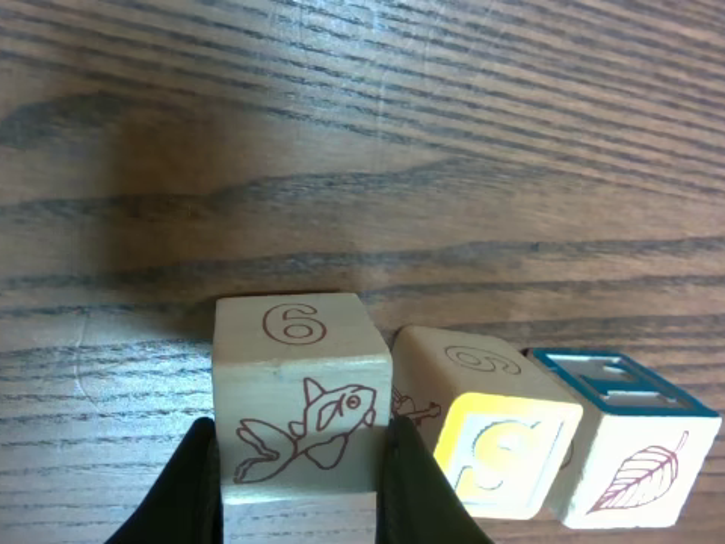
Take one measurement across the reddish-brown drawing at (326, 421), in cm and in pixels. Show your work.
Physical span ~ 2.4 cm
Edges: (239, 438), (374, 413)
Apparent span = sqrt((374 - 239)**2 + (438 - 413)**2) = 137 px
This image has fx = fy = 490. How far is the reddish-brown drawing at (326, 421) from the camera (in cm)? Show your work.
Depth = focal length * physical span / apparent span = 490 * 2.4 / 137 = 8.6 cm
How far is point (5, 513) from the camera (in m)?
0.121
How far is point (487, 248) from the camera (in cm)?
11.6
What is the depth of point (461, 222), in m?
0.113
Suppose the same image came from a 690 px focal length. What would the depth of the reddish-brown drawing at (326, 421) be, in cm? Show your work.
Depth = focal length * physical span / apparent span = 690 * 2.4 / 137 = 12.1 cm
